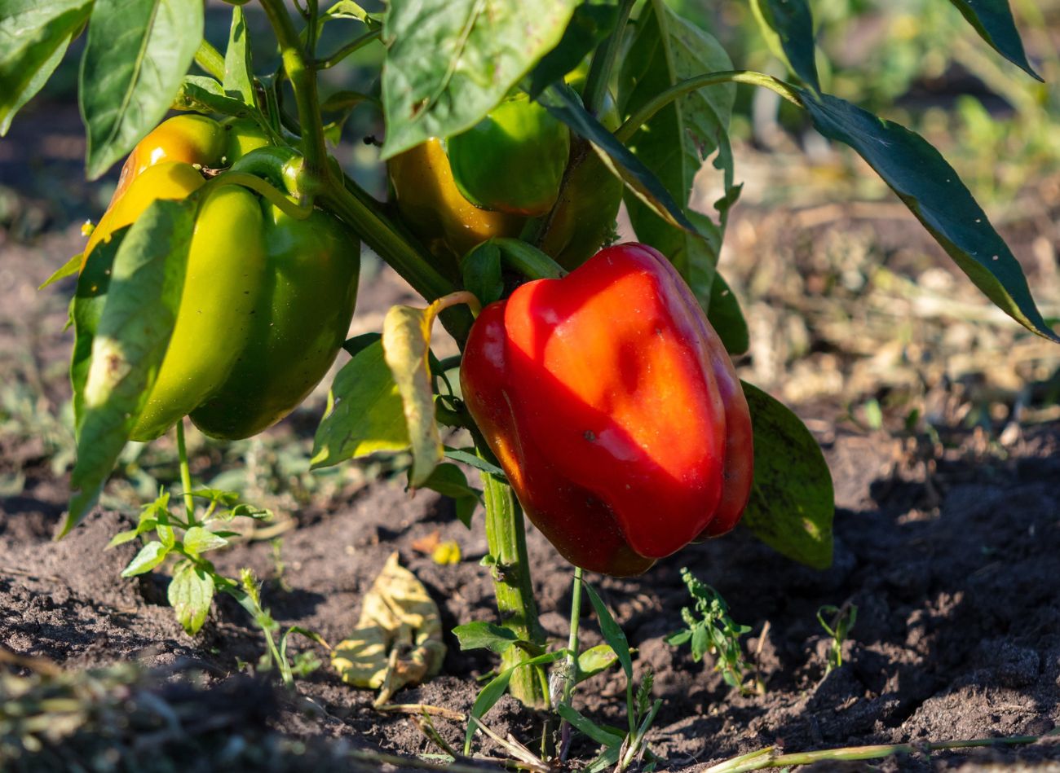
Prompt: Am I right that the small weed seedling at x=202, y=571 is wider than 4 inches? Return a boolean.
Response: False

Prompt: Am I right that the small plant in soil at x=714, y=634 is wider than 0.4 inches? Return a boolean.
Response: True

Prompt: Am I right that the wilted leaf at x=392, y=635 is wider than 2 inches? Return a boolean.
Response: False

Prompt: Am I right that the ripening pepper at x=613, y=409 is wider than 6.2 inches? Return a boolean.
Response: False

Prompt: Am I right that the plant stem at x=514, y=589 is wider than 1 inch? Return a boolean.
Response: False

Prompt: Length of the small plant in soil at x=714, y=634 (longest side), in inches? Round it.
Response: 2

